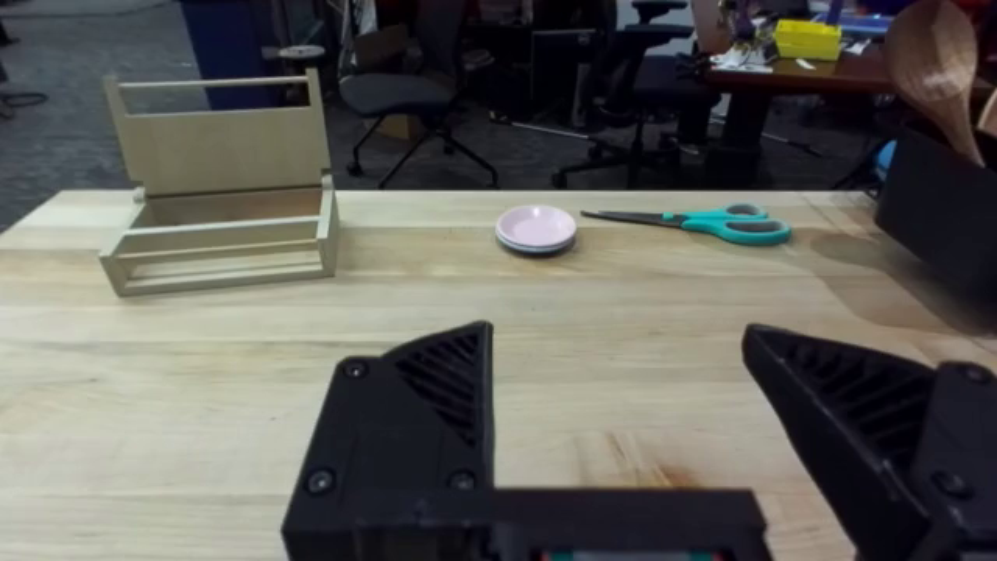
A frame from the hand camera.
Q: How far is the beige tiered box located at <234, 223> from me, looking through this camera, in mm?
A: About 520 mm
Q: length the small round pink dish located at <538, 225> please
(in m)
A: About 0.080 m
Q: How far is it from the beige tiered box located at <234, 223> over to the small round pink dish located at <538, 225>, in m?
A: About 0.292 m
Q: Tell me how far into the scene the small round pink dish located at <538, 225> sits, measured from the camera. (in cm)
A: About 58.9 cm
